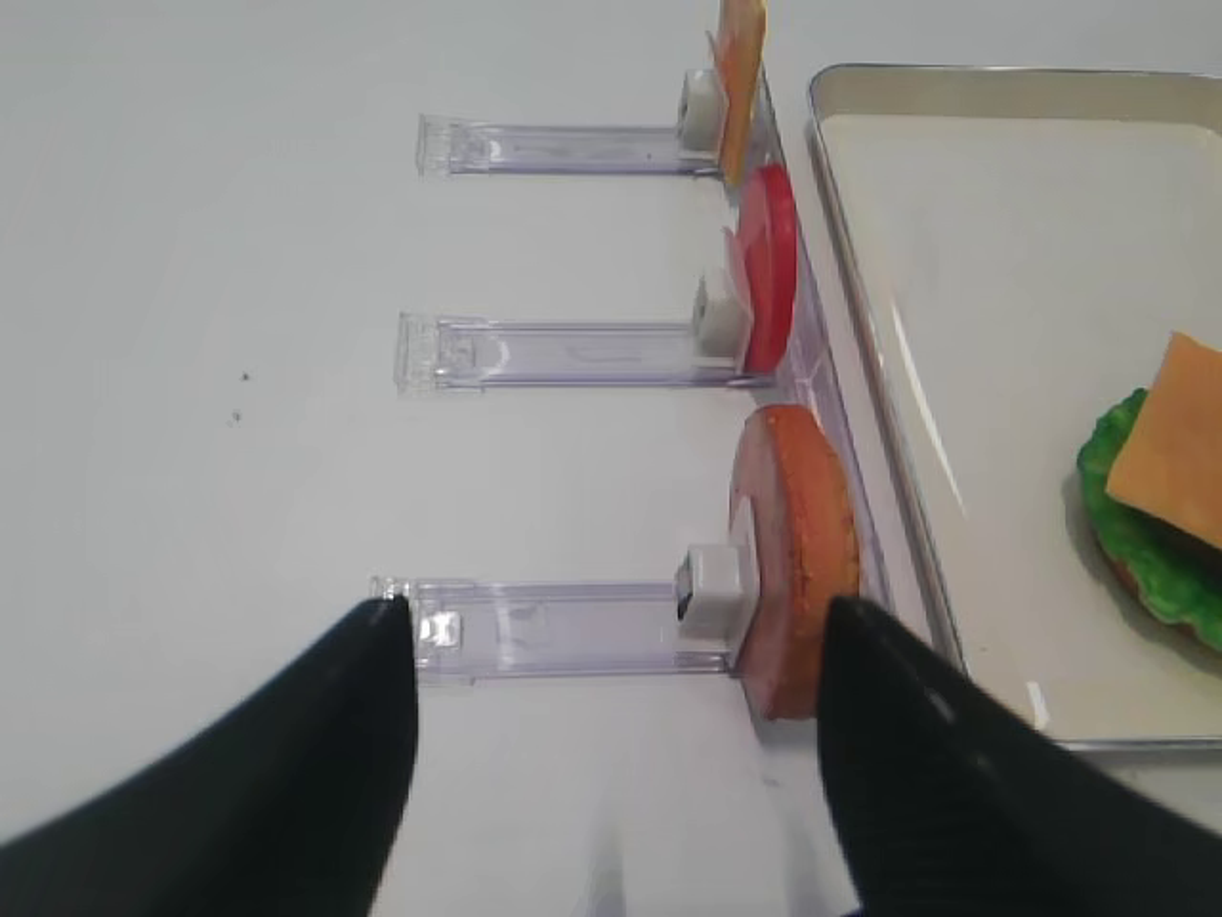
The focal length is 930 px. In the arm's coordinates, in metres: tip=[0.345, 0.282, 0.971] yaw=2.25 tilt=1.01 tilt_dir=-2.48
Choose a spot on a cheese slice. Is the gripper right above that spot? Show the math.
Cheese slice: pixel (1165, 476)
Going straight down, the gripper lands at: (599, 906)
Gap right in the picture ≈ 0.198 m
Gap up in the picture ≈ 0.127 m
Picture right, in the arm's axes = (cos(yaw), sin(yaw)) = (cos(2.25), sin(2.25)) = (-0.628, 0.778)
Picture up, in the arm's axes = (-sin(yaw), cos(yaw)) = (-0.778, -0.628)
Move = gap right * picture right + gap up * picture up = 0.198 * (-0.628, 0.778) + 0.127 * (-0.778, -0.628) = (-0.223, 0.074) m
Goal = tip + move = (0.345, 0.282) + (-0.223, 0.074) = (0.122, 0.356) m
Distance to move = sqrt((-0.223)^2 + 0.074^2) = 0.235 m
Lined up (within 0.02 m)? 0.235 >= 0.02, so no
